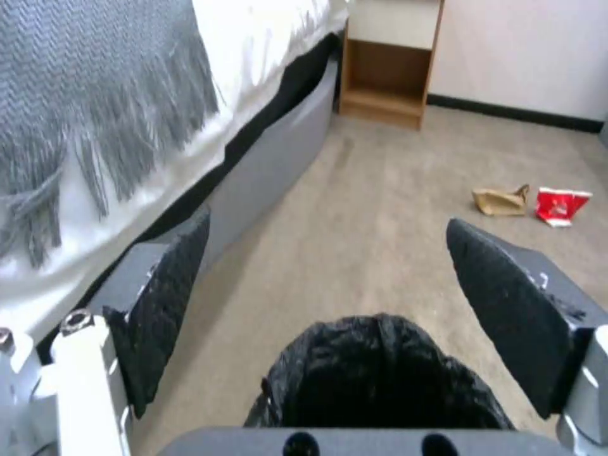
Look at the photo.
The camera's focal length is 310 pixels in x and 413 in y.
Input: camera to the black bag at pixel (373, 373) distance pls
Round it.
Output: Looks like 35 centimetres.
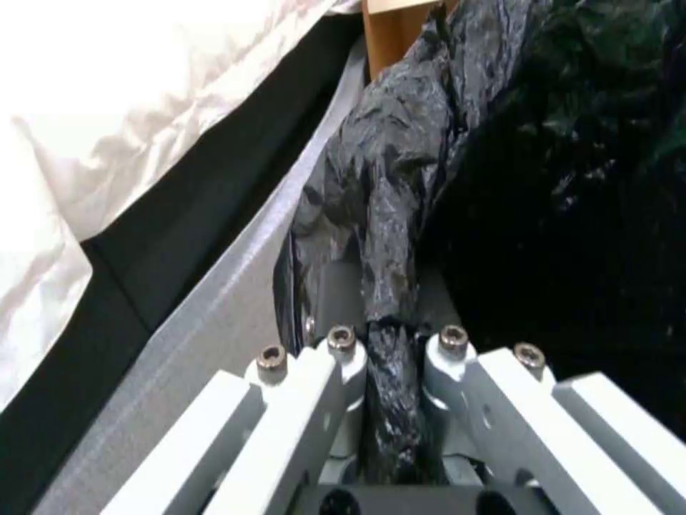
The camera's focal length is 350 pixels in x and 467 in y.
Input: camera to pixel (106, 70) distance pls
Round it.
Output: Looks like 30 centimetres.
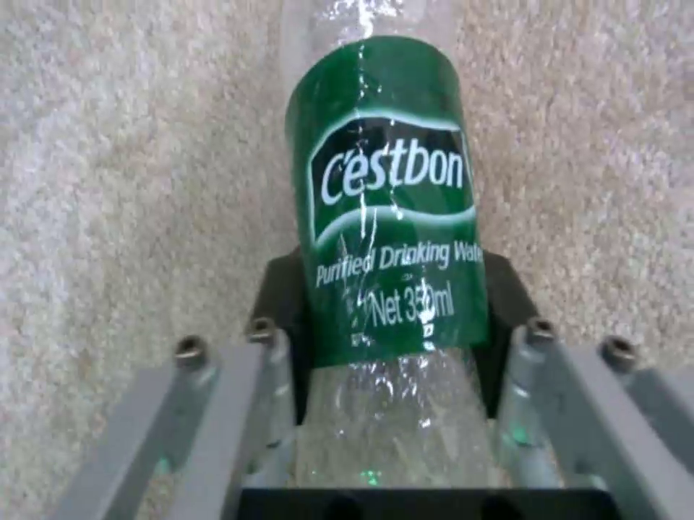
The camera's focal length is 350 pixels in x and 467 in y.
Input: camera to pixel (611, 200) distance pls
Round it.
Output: Looks like 14 centimetres.
